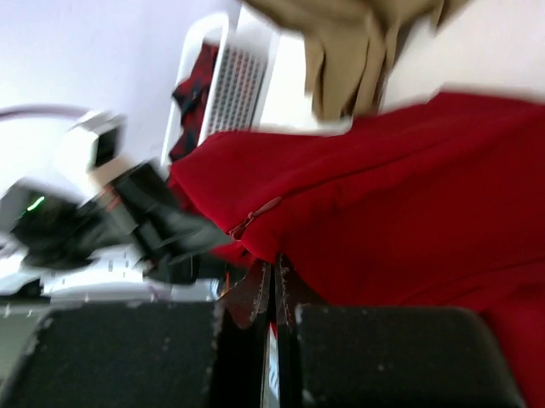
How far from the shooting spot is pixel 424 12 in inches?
12.70

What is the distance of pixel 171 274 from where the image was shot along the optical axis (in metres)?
0.563

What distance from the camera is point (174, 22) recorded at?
2.437 ft

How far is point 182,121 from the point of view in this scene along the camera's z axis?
2.394 ft

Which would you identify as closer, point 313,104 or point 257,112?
point 313,104

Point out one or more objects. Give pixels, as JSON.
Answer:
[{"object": "skirt", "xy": [409, 195]}]

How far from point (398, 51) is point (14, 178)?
785mm

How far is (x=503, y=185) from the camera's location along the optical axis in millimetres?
238

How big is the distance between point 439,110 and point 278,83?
0.337 metres

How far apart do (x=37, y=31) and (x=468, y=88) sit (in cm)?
77.3

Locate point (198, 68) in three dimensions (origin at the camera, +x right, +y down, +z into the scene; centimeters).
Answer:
(-17.9, -31.7, 70.8)

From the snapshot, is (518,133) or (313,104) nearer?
(518,133)

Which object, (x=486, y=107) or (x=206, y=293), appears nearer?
(x=486, y=107)

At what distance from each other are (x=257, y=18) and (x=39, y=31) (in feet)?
1.420

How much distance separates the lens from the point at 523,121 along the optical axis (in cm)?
23.5

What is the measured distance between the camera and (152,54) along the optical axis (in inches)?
29.29

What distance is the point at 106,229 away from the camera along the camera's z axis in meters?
0.354

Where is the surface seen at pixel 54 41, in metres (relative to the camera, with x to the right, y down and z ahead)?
(-0.461, -0.351, 0.649)
